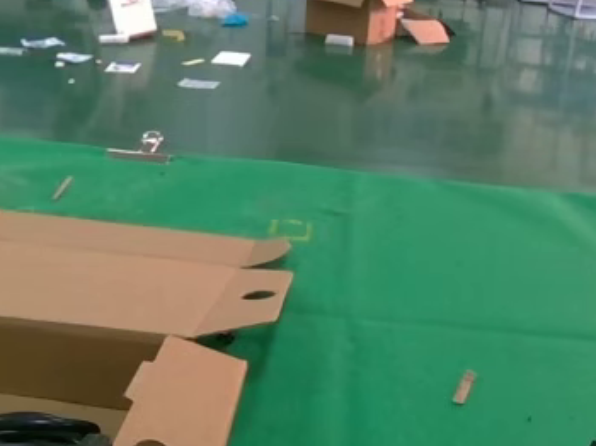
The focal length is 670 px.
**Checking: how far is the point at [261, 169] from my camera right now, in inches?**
29.3 inches

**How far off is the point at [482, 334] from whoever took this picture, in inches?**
19.7 inches

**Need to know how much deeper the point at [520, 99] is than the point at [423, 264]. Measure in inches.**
107.1 inches

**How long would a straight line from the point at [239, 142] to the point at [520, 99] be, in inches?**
59.7 inches

